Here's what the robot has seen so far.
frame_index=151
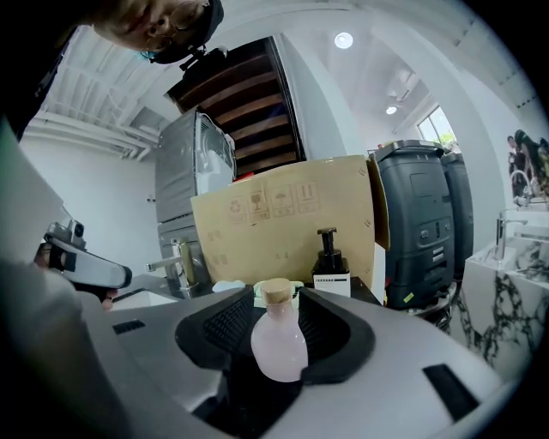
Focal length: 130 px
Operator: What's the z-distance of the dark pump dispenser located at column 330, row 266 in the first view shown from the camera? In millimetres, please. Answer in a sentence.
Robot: From the look of it, the dark pump dispenser located at column 330, row 266 in the first view shown is 220 mm from the camera.
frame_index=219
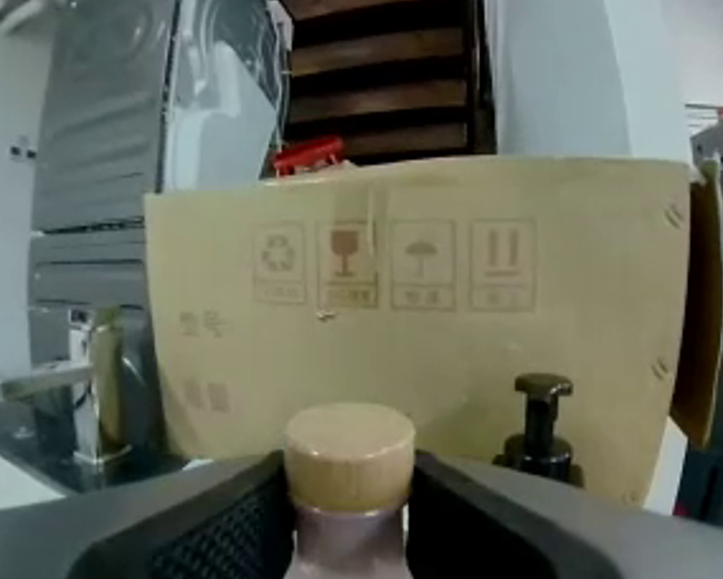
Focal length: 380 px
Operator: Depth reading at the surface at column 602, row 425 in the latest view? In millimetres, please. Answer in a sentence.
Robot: The surface at column 602, row 425 in the latest view sits 286 mm from the camera.
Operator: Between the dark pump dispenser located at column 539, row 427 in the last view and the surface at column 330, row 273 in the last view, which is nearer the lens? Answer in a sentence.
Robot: Weighing the surface at column 330, row 273 in the last view against the dark pump dispenser located at column 539, row 427 in the last view for camera distance, the nearer is the dark pump dispenser located at column 539, row 427 in the last view.
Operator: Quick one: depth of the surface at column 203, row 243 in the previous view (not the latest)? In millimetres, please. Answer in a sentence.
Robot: The surface at column 203, row 243 in the previous view (not the latest) lies at roughly 379 mm from the camera.
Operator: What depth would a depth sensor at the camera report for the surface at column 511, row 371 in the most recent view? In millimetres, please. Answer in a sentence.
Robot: From the look of it, the surface at column 511, row 371 in the most recent view is 291 mm from the camera.
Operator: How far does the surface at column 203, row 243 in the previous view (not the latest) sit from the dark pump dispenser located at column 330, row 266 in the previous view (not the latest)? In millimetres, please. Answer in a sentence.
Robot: The direct distance between the dark pump dispenser located at column 330, row 266 in the previous view (not the latest) and the surface at column 203, row 243 in the previous view (not the latest) works out to 366 mm.
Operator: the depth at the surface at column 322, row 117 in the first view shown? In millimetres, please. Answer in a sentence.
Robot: The distance from the camera to the surface at column 322, row 117 in the first view shown is 641 mm.
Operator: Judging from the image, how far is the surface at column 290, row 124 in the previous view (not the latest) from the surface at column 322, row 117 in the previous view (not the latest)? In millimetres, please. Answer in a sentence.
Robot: In the real scene, the surface at column 290, row 124 in the previous view (not the latest) and the surface at column 322, row 117 in the previous view (not the latest) are separated by 1044 mm, point to point.
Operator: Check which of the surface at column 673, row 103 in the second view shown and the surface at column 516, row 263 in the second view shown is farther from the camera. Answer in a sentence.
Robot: Checking the surface at column 673, row 103 in the second view shown against the surface at column 516, row 263 in the second view shown, the farther from the camera turns out to be the surface at column 673, row 103 in the second view shown.
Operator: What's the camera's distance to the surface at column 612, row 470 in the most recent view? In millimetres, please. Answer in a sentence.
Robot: The distance from the camera to the surface at column 612, row 470 in the most recent view is 292 mm.
